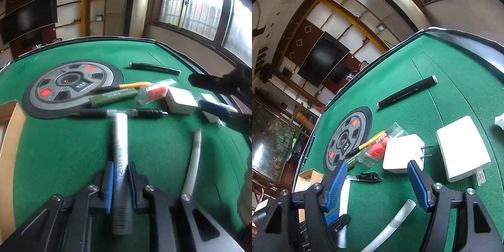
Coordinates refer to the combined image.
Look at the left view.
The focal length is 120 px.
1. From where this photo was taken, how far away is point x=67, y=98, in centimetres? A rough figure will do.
19 centimetres
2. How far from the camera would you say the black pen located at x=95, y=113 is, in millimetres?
165 millimetres
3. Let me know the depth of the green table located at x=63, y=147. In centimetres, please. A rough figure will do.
13 centimetres
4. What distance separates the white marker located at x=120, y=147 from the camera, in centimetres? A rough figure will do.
13 centimetres
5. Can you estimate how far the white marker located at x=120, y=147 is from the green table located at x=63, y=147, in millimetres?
72 millimetres
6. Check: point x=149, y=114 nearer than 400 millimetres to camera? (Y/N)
Y
